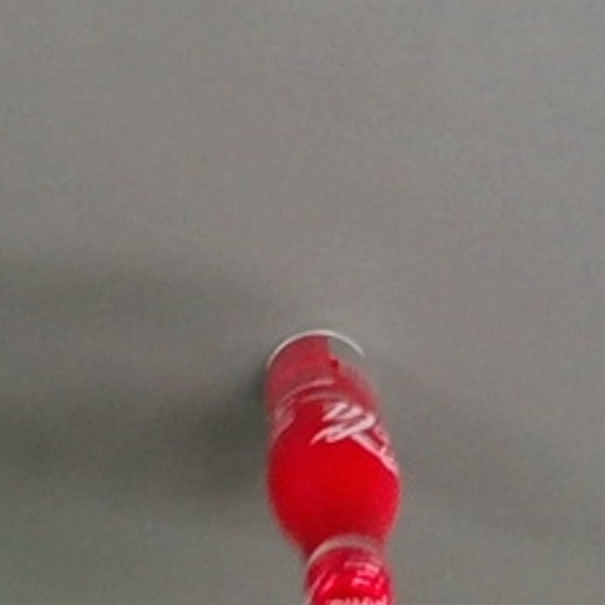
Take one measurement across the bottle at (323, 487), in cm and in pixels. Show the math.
Physical size ≈ 4.6 cm
Opposite edges: (270, 489), (398, 485)
Size in pixels = √((398 − 270)² + (489 − 485)²) = 128 px
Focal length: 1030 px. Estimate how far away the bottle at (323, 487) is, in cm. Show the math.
Depth = focal length × physical size ÷ size in pixels = 1030 × 4.6 ÷ 128 = 37.0 cm
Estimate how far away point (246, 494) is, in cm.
52.5
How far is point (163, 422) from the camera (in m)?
0.510
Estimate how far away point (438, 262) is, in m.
0.492
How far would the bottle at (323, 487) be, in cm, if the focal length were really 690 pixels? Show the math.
Depth = focal length × physical size ÷ size in pixels = 690 × 4.6 ÷ 128 = 24.8 cm
